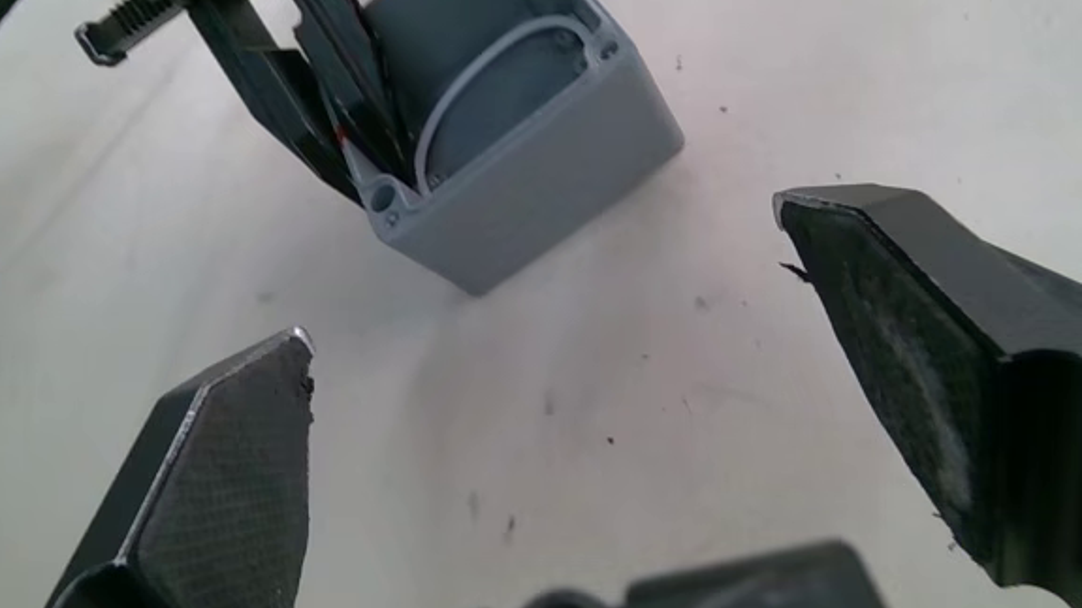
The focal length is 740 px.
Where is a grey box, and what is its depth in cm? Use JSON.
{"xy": [541, 115], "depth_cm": 16.2}
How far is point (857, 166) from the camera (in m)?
0.17
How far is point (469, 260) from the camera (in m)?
0.18
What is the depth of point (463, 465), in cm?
16.6
